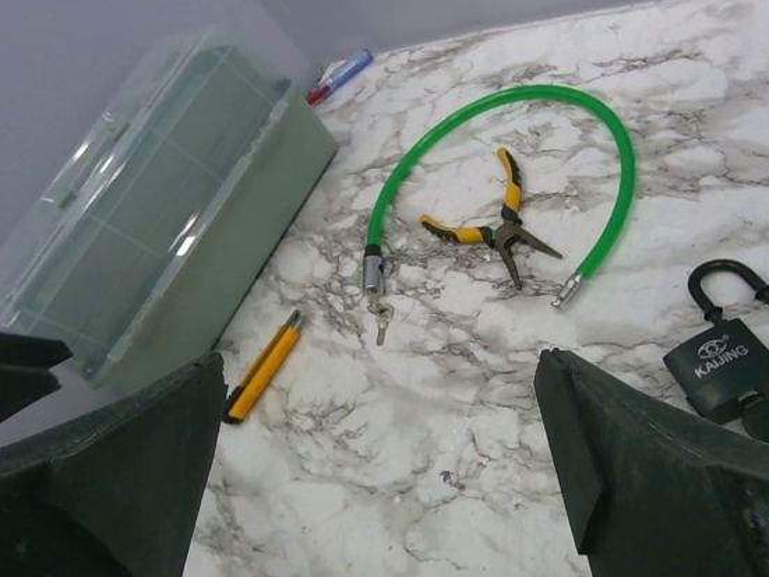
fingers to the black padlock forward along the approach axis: 84 millimeters.
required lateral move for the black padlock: Right.
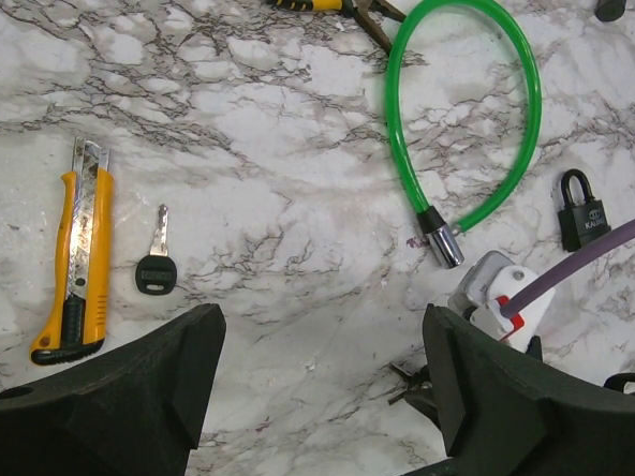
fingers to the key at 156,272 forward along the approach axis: 100 millimeters.
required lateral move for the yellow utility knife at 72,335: Left.
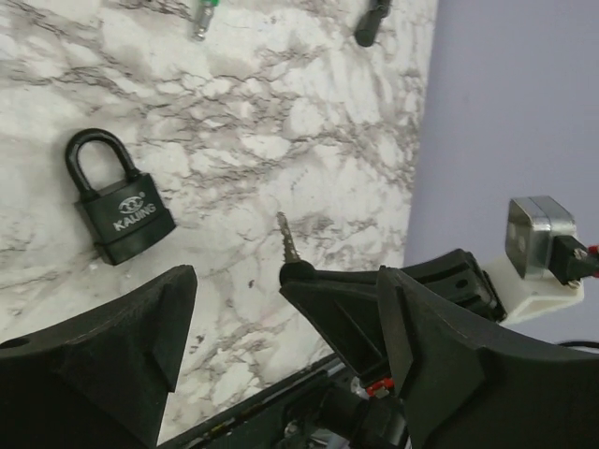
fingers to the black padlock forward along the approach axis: 88 millimeters.
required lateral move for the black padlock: Left.
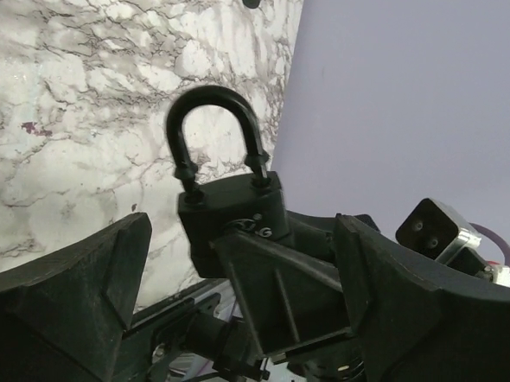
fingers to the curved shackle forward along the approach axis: 36 millimeters.
